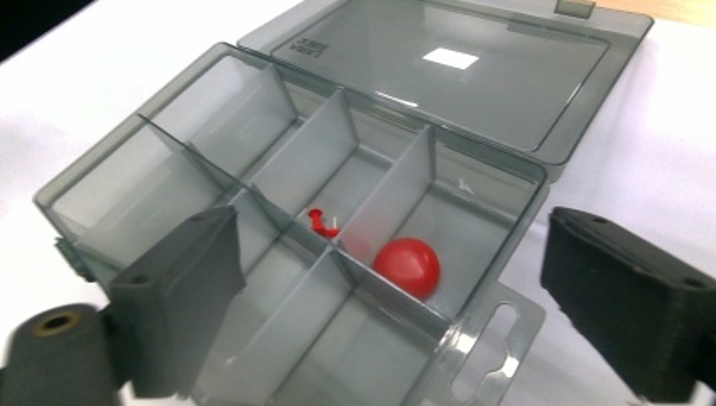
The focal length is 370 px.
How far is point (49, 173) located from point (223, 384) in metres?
0.235

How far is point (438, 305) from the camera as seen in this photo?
0.497 ft

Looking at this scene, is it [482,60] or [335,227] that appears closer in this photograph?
[335,227]

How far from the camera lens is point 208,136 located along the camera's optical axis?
18.4 centimetres

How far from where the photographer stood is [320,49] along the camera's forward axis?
255 mm

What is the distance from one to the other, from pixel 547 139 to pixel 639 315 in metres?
0.136

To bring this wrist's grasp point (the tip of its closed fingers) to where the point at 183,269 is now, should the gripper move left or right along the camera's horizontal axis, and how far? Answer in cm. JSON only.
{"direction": "left", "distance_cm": 4.1}

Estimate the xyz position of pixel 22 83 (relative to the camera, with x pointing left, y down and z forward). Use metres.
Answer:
(0.301, -0.107, 0.329)

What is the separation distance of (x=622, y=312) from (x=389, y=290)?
0.236 ft

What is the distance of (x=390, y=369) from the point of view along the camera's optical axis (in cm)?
14.3

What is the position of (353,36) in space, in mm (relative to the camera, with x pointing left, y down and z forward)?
(2, -116, 257)

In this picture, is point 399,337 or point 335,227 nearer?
point 399,337

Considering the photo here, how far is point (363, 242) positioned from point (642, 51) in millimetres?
187

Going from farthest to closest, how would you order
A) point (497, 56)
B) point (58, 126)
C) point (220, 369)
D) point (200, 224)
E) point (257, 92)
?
1. point (58, 126)
2. point (497, 56)
3. point (257, 92)
4. point (220, 369)
5. point (200, 224)

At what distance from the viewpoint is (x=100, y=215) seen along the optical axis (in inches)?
8.01

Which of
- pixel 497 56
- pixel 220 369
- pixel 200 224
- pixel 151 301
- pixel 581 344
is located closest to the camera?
pixel 151 301

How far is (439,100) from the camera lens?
0.209 m

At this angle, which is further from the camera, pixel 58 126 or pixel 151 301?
pixel 58 126

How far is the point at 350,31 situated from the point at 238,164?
0.130m

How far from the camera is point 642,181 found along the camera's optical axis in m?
0.162

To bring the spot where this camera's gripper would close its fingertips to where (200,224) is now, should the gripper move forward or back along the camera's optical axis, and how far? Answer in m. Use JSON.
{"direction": "back", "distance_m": 0.030}

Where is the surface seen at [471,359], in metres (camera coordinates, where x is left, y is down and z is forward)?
(-0.044, 0.060, 0.140)

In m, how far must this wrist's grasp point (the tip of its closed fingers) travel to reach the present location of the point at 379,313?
0.059

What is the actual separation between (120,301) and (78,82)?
342mm

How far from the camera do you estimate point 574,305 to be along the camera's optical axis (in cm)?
8.0

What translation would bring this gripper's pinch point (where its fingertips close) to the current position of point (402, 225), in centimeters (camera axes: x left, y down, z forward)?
(-1.3, 0.5, 6.2)

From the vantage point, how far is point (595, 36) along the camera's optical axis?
20.7cm
